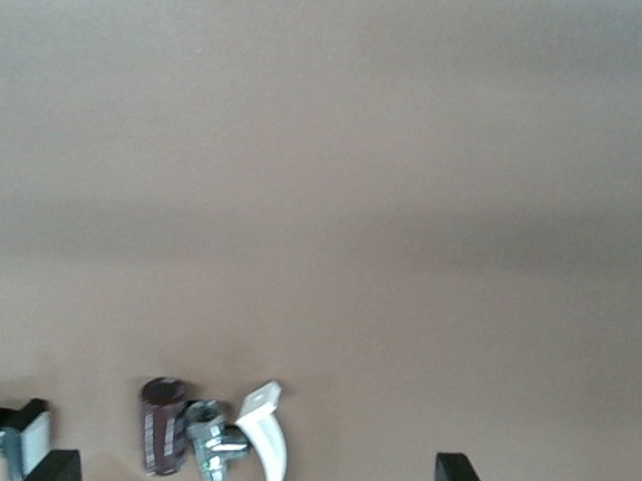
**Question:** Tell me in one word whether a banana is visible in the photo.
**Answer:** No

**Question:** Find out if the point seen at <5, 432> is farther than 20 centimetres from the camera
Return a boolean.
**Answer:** true

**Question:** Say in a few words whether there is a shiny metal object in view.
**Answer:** Yes, there is one

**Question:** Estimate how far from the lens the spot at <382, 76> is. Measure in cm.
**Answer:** 31.2

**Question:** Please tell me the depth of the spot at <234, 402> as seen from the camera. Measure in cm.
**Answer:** 39.8

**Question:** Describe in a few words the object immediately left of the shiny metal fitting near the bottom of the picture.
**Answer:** A dark brown cylinder

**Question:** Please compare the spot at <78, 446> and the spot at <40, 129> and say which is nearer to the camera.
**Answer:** spot at <40, 129>

